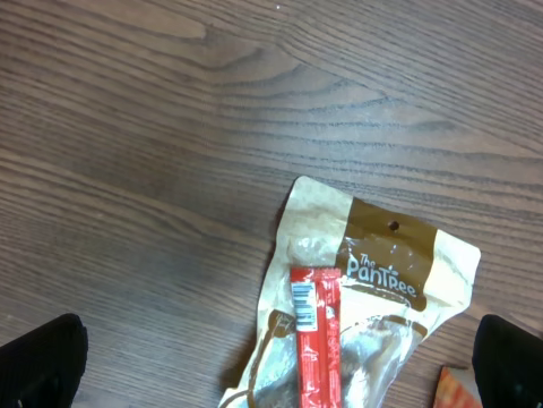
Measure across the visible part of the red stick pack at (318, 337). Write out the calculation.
Real span: about 2.7 cm
Edges: (298, 337), (339, 337)
Apparent span = 339 - 298 = 41 px
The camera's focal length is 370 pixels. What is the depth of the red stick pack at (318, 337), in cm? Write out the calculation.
Depth = focal length * real span / apparent span = 370 * 2.7 / 41 = 24.4 cm
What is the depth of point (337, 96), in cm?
25.5
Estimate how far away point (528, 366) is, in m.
0.070
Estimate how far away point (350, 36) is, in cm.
25.0
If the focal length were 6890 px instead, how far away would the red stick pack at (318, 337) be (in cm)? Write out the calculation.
Depth = focal length * real span / apparent span = 6890 * 2.7 / 41 = 453.7 cm
